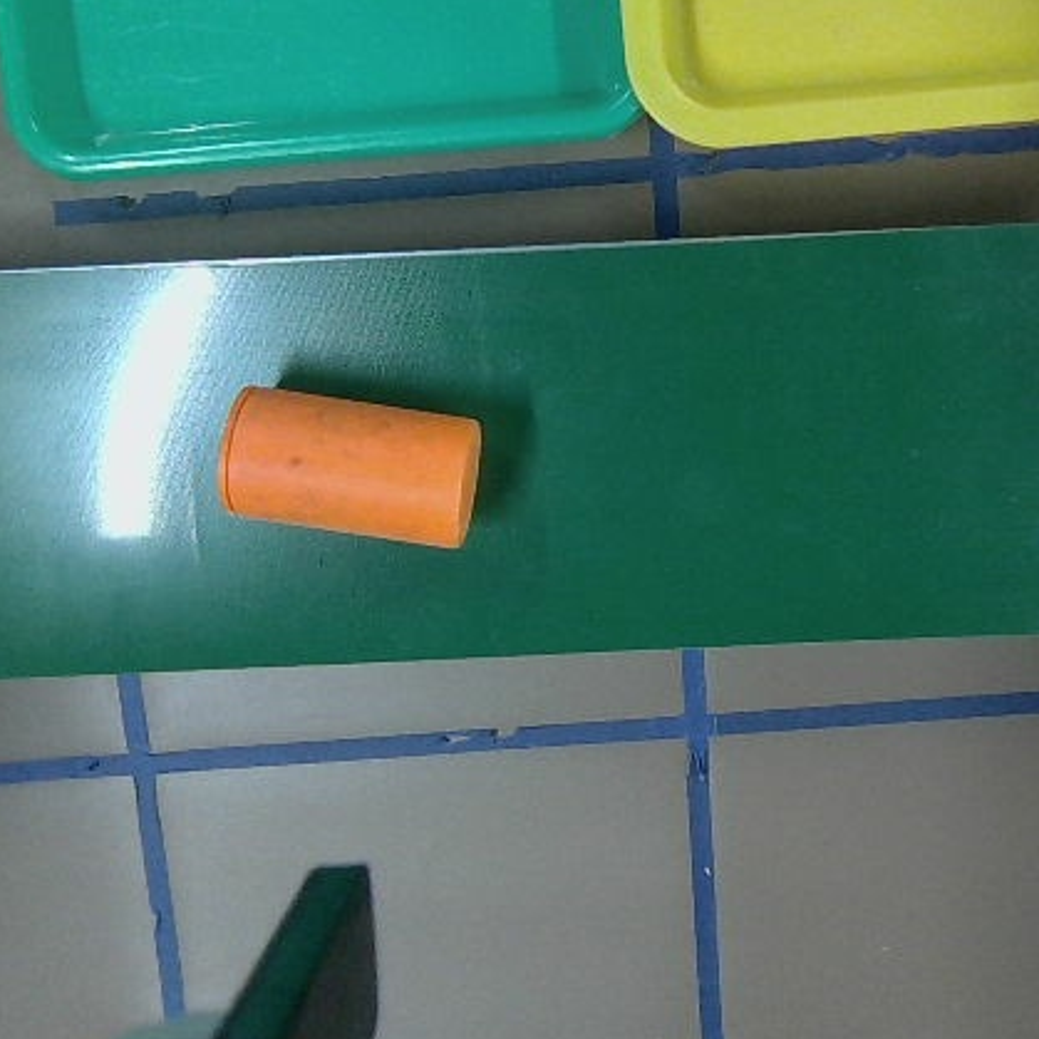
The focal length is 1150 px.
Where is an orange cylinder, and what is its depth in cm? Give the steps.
Pixel: (318, 462)
Edge pixels: (221, 447), (474, 485)
Size in pixels = √((474 - 221)² + (485 - 447)²) = 256 px
Real size ≈ 8.7 cm
Depth = focal length × real size / size in pixels = 1150 × 8.7 / 256 = 39.1 cm
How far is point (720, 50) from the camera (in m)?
0.458
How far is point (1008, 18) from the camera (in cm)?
45.6
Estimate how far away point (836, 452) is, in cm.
41.5
